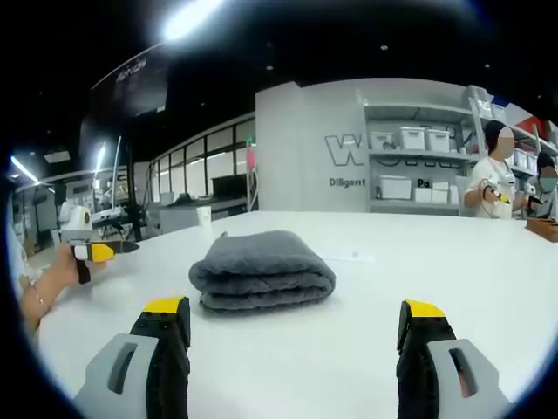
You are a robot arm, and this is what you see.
### Point (339, 208): more than 20 feet from the lens or not? Format: JSON
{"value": false}

### I wonder if point (259, 327) is further away from the camera than point (423, 167). Format: JSON
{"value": false}

### Is point (338, 371) set back farther from the camera than point (207, 175)? Format: JSON
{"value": false}

### Of point (198, 173) and point (386, 170), is the latter farther from the camera? Format: JSON
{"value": false}

